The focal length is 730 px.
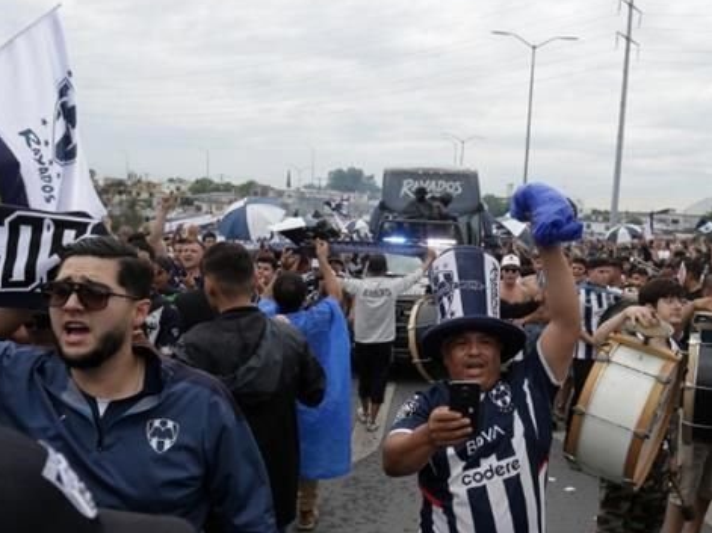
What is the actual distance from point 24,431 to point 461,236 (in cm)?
1580

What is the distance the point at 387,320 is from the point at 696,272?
4.46m

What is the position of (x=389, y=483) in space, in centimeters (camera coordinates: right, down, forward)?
(31, 198, 650)

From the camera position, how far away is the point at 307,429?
16.8 ft

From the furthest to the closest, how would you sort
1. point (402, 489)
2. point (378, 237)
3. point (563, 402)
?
1. point (378, 237)
2. point (563, 402)
3. point (402, 489)

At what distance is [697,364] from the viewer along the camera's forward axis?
4363 millimetres

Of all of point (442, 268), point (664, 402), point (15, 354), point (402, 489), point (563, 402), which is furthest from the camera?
point (563, 402)

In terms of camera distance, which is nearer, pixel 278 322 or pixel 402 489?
pixel 278 322

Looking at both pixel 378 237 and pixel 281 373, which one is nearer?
pixel 281 373

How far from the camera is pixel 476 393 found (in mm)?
2435

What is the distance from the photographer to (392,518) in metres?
5.76

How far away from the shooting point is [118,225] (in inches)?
443

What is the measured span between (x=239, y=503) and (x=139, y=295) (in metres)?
0.78

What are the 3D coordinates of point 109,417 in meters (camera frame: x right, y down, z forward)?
(-0.76, 0.49, 2.43)

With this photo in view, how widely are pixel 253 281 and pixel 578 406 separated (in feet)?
6.49

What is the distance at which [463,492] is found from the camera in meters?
2.71

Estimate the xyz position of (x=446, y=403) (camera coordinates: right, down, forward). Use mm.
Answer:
(352, 531, 2752)

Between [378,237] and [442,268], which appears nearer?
[442,268]

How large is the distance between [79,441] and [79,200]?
189 centimetres

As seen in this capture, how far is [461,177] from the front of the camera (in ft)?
64.1

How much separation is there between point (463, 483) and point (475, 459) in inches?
4.1

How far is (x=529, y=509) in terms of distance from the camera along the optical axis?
2.74 m

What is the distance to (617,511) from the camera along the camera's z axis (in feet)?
13.6
